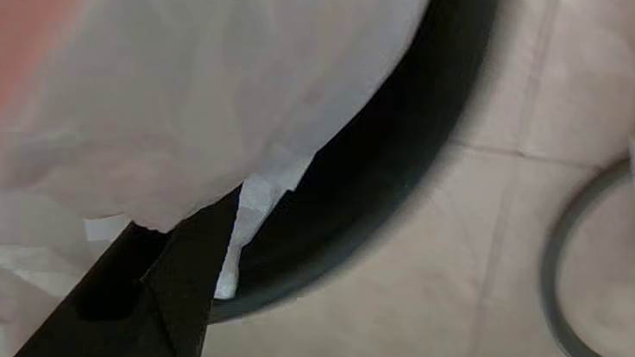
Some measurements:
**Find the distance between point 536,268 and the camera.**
0.449 m

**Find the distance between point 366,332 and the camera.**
0.519 m

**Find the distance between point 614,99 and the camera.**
0.378 m

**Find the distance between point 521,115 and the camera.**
0.400 m

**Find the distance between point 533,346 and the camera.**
0.481 m

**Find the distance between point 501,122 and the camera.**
0.406 m

